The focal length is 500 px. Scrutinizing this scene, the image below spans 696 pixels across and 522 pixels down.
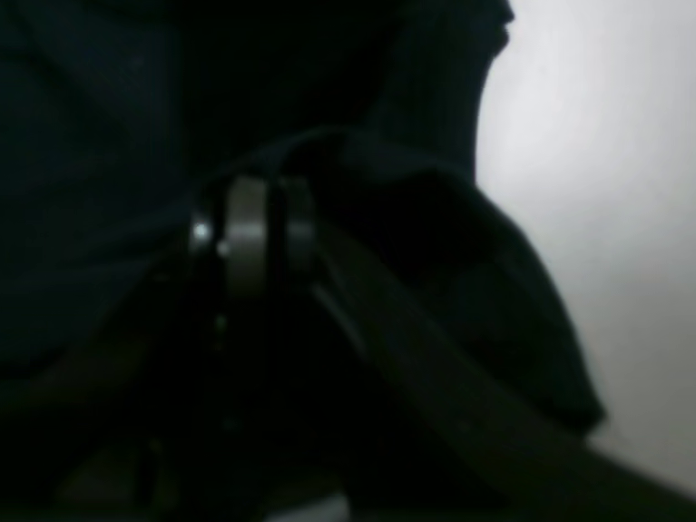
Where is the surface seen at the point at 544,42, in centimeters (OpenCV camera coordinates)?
(6.0, -6.9, 16.7)

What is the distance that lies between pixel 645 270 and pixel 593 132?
0.042 meters

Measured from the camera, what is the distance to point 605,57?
0.532 ft

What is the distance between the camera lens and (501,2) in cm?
16.9

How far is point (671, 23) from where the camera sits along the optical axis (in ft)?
0.528

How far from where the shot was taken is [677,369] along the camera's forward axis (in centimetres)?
14.1

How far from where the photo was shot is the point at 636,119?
157 millimetres

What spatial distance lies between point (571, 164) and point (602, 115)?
1.8 cm

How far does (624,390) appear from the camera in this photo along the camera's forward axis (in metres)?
0.142

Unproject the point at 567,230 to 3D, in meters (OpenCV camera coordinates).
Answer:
(0.060, -0.009, 0.153)

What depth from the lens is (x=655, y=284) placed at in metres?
0.146

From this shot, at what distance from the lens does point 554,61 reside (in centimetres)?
16.5

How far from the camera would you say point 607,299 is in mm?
147

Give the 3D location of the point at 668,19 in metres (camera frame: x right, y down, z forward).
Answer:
(0.093, -0.072, 0.161)

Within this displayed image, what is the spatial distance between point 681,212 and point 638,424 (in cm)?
5.7

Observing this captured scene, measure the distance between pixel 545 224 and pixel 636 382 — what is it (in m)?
0.046

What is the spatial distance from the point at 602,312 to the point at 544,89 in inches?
2.72

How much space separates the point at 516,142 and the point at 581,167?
0.019 meters
